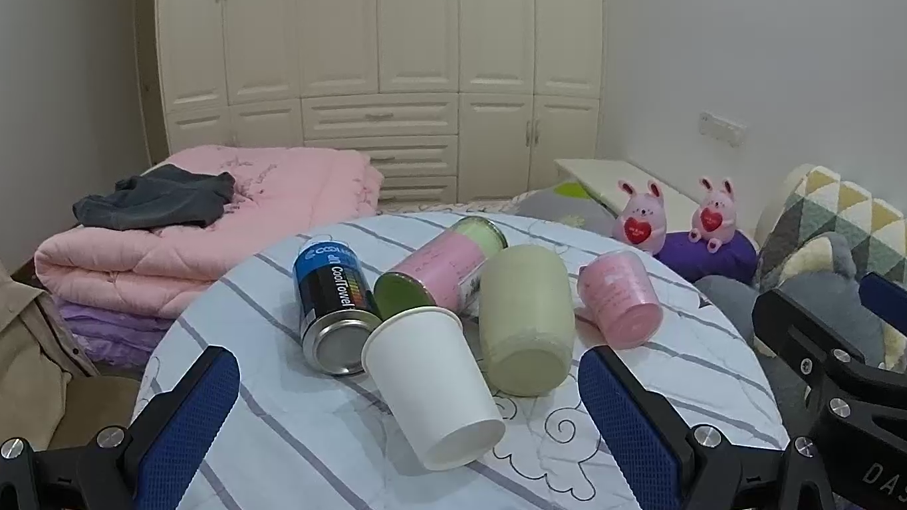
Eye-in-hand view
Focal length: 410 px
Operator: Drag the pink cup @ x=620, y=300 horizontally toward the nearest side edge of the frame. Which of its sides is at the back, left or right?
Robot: Left
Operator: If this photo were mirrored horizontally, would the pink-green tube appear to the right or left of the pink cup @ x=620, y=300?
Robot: Right
